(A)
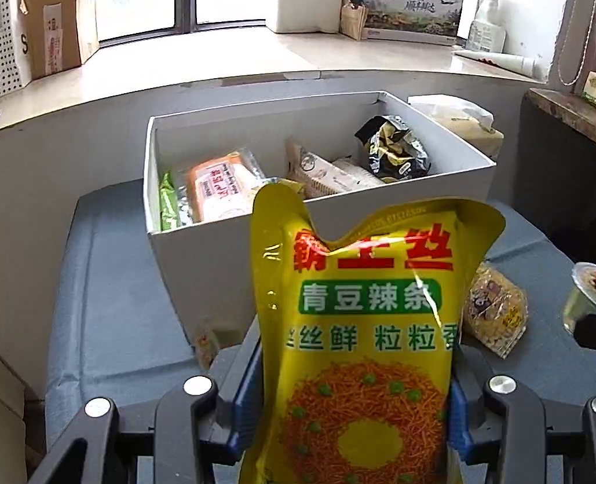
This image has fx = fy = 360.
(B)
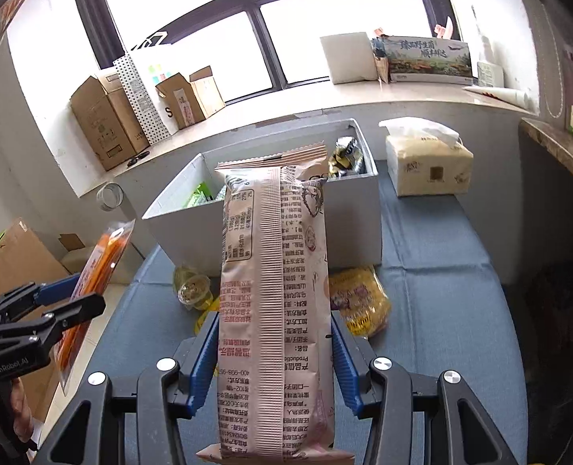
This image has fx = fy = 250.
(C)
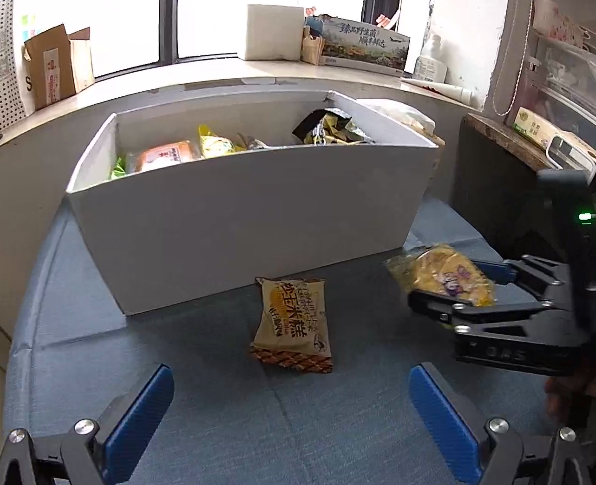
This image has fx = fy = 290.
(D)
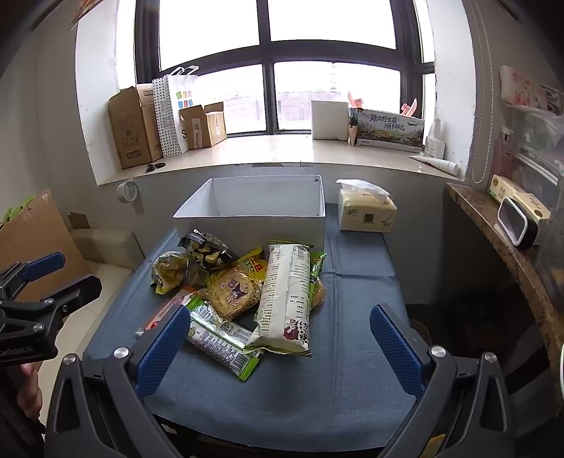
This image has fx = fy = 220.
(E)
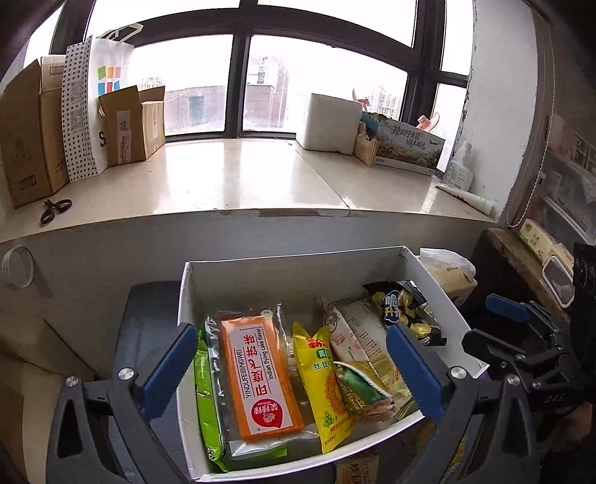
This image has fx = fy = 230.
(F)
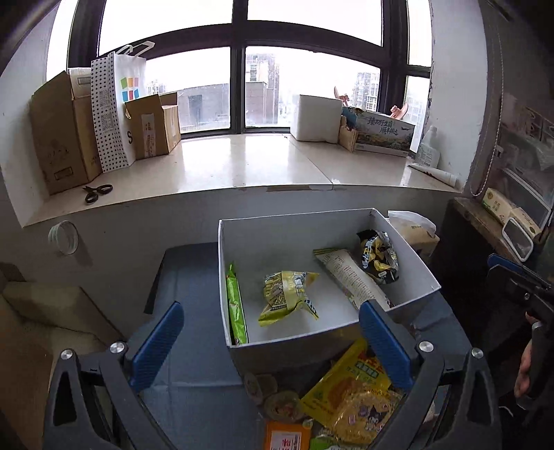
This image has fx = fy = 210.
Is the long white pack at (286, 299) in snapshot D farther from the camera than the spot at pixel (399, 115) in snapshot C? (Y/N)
N.

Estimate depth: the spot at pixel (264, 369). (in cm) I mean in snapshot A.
About 9.2 cm.

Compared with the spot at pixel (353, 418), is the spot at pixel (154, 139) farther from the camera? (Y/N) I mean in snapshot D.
Y.

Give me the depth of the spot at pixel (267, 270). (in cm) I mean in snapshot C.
About 23.5 cm.

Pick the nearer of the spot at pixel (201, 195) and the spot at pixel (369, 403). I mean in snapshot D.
The spot at pixel (369, 403).

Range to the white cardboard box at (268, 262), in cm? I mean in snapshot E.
About 25.1 cm.

